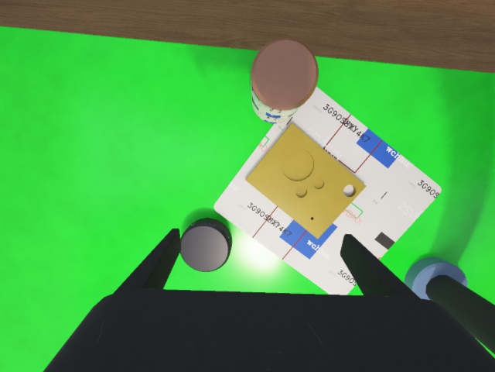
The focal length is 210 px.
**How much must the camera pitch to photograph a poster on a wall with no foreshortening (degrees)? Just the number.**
81

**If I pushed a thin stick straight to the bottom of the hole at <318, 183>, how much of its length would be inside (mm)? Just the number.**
4

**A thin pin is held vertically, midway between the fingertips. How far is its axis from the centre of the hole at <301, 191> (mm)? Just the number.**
74

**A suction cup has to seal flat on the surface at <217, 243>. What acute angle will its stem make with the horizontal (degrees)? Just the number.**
90

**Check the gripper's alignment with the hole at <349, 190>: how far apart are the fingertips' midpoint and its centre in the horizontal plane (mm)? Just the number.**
151

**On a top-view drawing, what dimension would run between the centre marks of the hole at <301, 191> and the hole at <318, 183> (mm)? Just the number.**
31

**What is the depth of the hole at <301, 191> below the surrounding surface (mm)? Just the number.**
5

